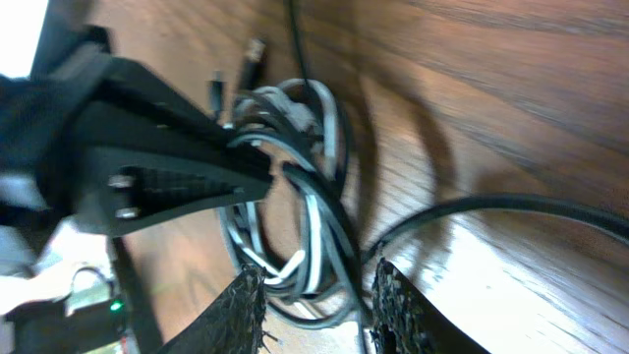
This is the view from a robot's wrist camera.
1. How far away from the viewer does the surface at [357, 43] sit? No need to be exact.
14 cm
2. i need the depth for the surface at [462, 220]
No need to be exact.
11 cm
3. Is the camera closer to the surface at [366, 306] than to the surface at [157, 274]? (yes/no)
Yes
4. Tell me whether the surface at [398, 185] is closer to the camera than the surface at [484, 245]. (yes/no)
No
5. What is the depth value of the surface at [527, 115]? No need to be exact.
10 cm
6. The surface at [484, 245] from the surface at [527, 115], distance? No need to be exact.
4 cm
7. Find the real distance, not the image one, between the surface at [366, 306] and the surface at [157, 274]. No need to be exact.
38 cm
